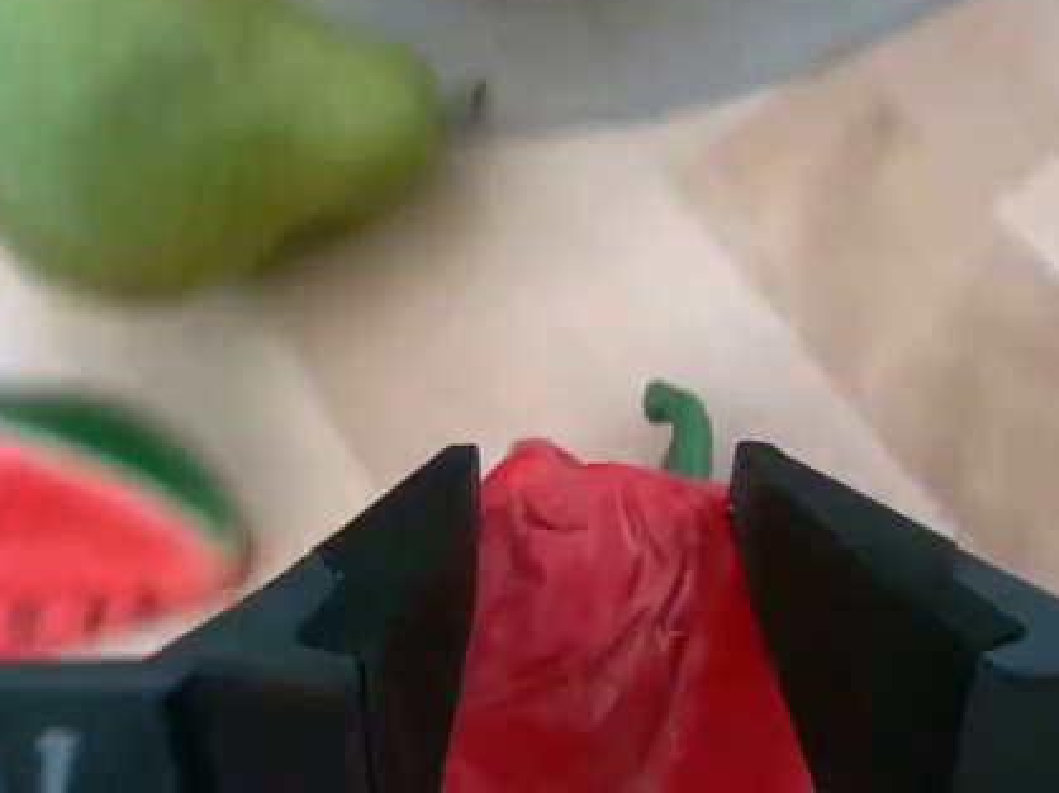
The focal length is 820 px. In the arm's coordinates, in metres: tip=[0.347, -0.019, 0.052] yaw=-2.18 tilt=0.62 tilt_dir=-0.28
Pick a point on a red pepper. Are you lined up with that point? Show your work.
Red pepper: at (616, 700)
Spot straight below the gripper: (631, 479)
Error right in the picture ≈ -0.002 m
Error up in the picture ≈ -0.029 m
Picture right, in the arm's axes = (cos(yaw), sin(yaw)) = (cos(-2.18), sin(-2.18)) = (-0.572, -0.820)
Picture up, in the arm's axes = (-sin(yaw), cos(yaw)) = (0.820, -0.572)
Move = error right × picture right + error up × picture up = -0.002 × (-0.572, -0.820) + (-0.029) × (0.820, -0.572) = (-0.023, 0.018) m
Goal = tip + move = (0.347, -0.019) + (-0.023, 0.018) = (0.324, -0.001) m
Length of the move = √((-0.023)² + 0.018²) = 0.029 m
Lined up (within 0.02 m)? 0.029 ≥ 0.02, so no
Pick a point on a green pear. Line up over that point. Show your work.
Green pear: at (183, 125)
Spot straight below the gripper: (631, 479)
Error right in the picture ≈ -0.075 m
Error up in the picture ≈ 0.061 m
Picture right, in the arm's axes = (cos(yaw), sin(yaw)) = (cos(-2.18), sin(-2.18)) = (-0.572, -0.820)
Picture up, in the arm's axes = (-sin(yaw), cos(yaw)) = (0.820, -0.572)
Move = error right × picture right + error up × picture up = -0.075 × (-0.572, -0.820) + 0.061 × (0.820, -0.572) = (0.093, 0.027) m
Goal = tip + move = (0.347, -0.019) + (0.093, 0.027) = (0.440, 0.008) m
Length of the move = √(0.093² + 0.027²) = 0.097 m
Lined up before the move (within 0.02 m)? 0.097 ≥ 0.02, so no
